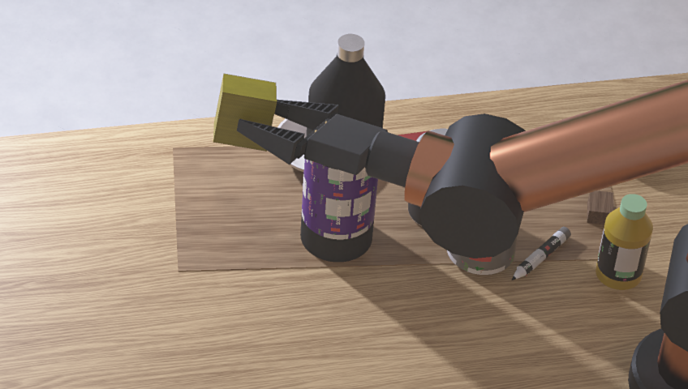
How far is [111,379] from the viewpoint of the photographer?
7.682ft

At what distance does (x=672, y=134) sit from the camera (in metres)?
2.060

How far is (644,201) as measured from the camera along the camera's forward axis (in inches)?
95.23

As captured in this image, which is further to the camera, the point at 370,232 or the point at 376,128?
the point at 370,232

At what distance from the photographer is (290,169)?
2595 millimetres

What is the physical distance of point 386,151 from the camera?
2193 mm

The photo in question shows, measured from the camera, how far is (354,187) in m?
2.401

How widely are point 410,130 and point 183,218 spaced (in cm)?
33.1

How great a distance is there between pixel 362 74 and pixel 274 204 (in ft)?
0.978

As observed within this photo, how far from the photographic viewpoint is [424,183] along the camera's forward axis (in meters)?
2.170

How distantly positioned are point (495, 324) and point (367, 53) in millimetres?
1492

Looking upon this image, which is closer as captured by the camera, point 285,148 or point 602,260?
point 285,148

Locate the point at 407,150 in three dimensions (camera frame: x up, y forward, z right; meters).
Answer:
(0.047, 2.191, 0.067)

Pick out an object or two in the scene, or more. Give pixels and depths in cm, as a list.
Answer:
- bottle (333, 191): 240.4 cm
- block (599, 207): 254.8 cm

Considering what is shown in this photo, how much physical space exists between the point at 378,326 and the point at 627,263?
30.5cm

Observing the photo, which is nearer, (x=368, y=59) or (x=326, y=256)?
(x=326, y=256)

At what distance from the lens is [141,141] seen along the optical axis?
8.592 ft

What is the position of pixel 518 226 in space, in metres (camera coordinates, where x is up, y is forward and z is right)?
(-0.033, 2.150, 0.182)
